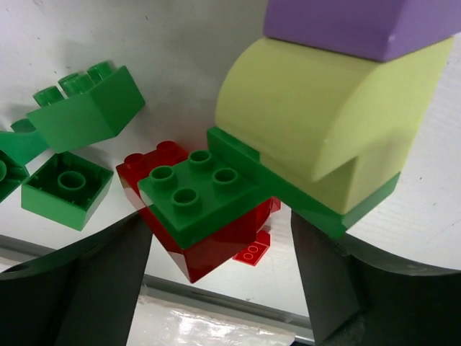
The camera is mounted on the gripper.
Q1. So that the arms' paths don't cross, which object should the left-hand arm in the image handle, the pale yellow-green brick at (330, 119) or the green brick at (68, 187)?
A1. the green brick

Q2. To spot the pale yellow-green brick at (330, 119) near the beginning of an edge-to-edge sweep of the photo, should the sweep begin at the left or right edge?
A2. right

Q3. Which way should the camera pan to bring the green brick at (68, 187) to the centre of the view, left or right?
A3. left

Q4. Moving at the same steady speed straight from the camera, which could the gripper reach first, the green brick at (68, 187) or the pale yellow-green brick at (330, 119)?
A4. the pale yellow-green brick

Q5. If the camera were focused on the green brick at (68, 187), would switching to the pale yellow-green brick at (330, 119) mean focusing nearer?
A5. yes

